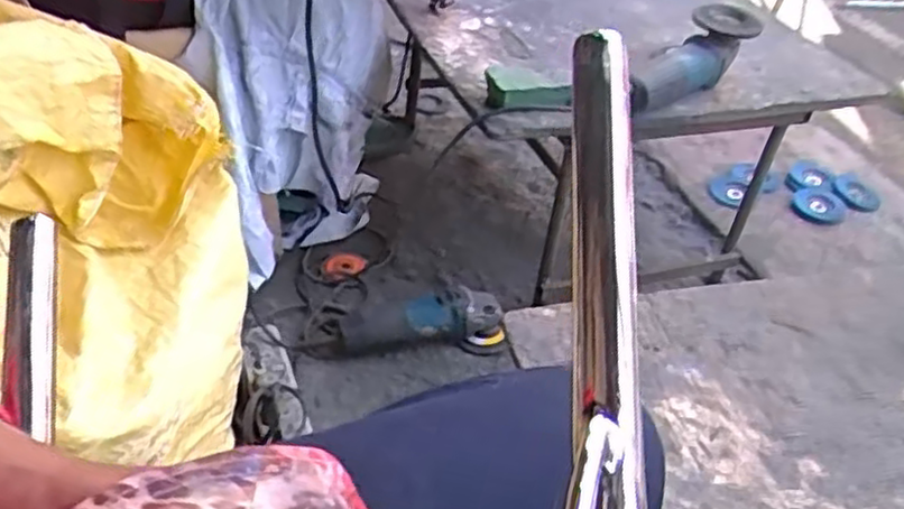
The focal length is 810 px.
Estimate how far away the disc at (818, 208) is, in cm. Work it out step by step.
Edge pixels: (791, 197), (846, 215)
True span ≈ 11.3 cm
Span in the image = √((846 - 791)² + (215 - 197)²) = 58 px
Depth = focal length × true span / span in the image = 810 × 11.3 / 58 = 157.8 cm
